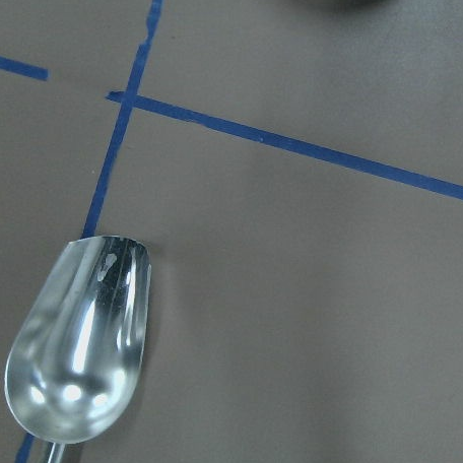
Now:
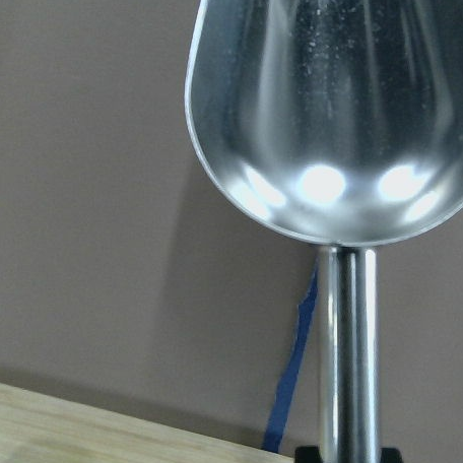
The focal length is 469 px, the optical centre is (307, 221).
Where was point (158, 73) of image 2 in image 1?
out of view
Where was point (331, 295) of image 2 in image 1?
moved
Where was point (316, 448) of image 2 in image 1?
out of view
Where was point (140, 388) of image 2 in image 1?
out of view
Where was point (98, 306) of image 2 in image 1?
out of view
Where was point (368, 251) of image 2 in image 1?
moved
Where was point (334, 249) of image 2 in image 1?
moved
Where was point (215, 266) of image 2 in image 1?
out of view
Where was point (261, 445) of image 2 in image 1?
out of view
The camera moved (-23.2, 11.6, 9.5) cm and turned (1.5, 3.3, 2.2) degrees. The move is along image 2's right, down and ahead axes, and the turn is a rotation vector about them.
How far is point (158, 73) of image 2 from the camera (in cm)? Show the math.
Same point in image 1: out of view, so can't triangulate
Estimated depth ≈ 27.3 cm
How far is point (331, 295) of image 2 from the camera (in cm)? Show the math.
Same point in image 1: it moved, so can't triangulate
Estimated depth ≈ 12.2 cm
